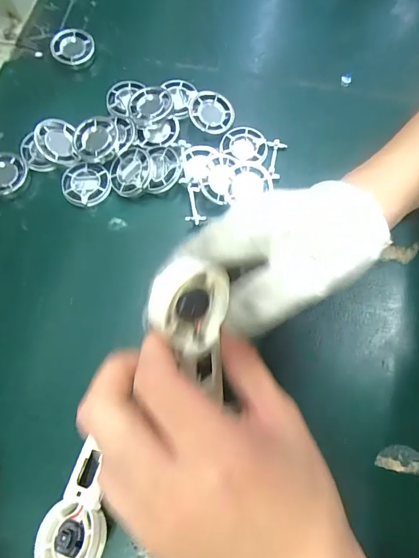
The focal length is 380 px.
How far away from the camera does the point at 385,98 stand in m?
0.345

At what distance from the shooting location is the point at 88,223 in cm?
29.7

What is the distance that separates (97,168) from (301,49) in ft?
0.763

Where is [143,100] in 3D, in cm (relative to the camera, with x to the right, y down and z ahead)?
(-5.6, -15.1, 31.8)

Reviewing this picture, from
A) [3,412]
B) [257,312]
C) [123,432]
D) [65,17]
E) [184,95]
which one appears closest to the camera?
[123,432]

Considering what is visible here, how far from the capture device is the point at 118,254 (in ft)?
0.969

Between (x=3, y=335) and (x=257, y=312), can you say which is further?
(x=3, y=335)

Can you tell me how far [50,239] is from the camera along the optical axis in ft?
0.958

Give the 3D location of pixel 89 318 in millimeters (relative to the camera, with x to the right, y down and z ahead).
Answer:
(-90, 30, 282)

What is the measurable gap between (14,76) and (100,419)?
0.348 m

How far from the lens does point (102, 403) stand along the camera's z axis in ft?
0.492

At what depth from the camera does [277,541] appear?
14.3 centimetres

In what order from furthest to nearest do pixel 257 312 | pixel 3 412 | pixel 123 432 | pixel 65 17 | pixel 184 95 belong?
pixel 65 17
pixel 184 95
pixel 3 412
pixel 257 312
pixel 123 432

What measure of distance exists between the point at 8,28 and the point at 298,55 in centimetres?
28.8

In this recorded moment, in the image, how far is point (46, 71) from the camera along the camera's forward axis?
359 mm

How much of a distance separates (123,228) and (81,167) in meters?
0.062

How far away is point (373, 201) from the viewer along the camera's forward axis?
216mm

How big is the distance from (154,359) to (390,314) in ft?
0.636

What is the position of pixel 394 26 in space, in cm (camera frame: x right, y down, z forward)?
(18.6, -25.4, 37.9)

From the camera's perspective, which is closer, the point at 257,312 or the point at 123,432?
the point at 123,432

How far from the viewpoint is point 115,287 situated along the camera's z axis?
0.290 metres

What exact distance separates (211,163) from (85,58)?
17.5cm

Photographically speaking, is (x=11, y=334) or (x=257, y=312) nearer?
(x=257, y=312)
